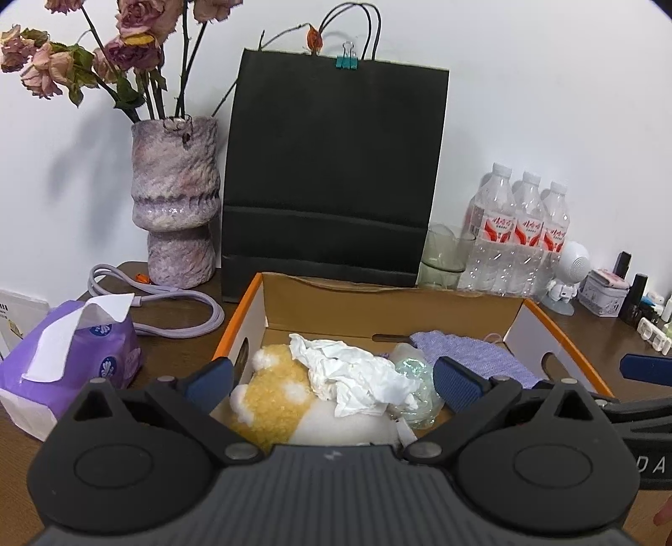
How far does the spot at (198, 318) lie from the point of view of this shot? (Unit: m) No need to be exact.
0.36

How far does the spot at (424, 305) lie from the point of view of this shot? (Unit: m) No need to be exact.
0.35

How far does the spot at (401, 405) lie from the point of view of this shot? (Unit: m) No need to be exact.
0.20

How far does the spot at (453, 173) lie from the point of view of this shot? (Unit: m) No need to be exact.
0.46

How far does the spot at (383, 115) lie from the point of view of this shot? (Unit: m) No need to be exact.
0.33

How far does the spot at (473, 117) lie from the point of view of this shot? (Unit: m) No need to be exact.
0.42

